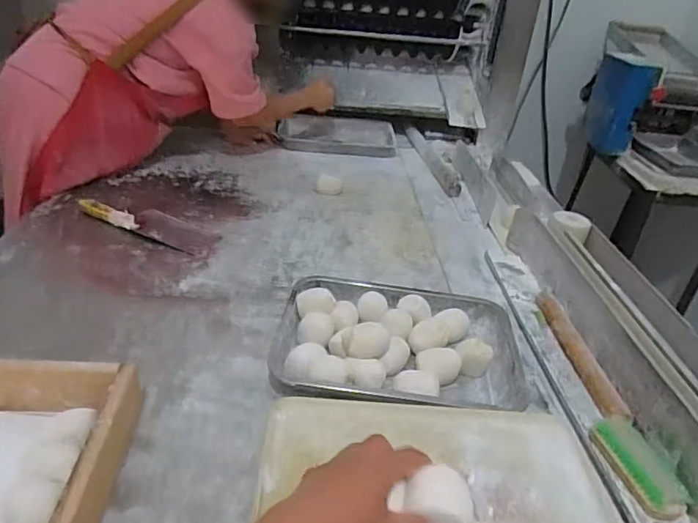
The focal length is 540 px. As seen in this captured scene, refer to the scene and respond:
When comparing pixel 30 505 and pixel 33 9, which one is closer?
pixel 30 505

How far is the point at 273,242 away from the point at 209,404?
46.2 cm

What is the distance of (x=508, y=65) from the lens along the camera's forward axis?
167.7 cm

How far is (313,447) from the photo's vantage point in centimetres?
55.7

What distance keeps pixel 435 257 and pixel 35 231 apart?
810 mm

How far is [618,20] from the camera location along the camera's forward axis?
1.92m

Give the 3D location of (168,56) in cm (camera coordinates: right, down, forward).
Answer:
(-41.4, -46.9, 124.1)

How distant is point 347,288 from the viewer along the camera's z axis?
92.6cm

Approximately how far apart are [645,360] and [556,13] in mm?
1639

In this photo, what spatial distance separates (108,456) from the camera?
0.58 meters

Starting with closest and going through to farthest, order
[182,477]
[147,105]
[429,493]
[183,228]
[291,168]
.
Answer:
[429,493]
[182,477]
[183,228]
[147,105]
[291,168]

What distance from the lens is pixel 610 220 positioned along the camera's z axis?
6.918 ft

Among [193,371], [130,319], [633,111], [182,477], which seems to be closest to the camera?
[182,477]

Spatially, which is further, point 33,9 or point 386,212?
point 33,9

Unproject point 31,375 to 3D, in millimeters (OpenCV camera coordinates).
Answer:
(-388, 140, 664)

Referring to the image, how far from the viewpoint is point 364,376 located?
74.9 centimetres

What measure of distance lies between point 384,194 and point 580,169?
126.7cm

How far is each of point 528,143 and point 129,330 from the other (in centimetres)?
191.5

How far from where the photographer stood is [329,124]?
1.77 metres

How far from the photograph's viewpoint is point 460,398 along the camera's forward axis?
30.78 inches

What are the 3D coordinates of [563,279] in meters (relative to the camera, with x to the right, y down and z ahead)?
(0.390, 0.033, 0.986)

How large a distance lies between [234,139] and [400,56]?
2.232 ft

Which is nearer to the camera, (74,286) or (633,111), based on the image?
(74,286)
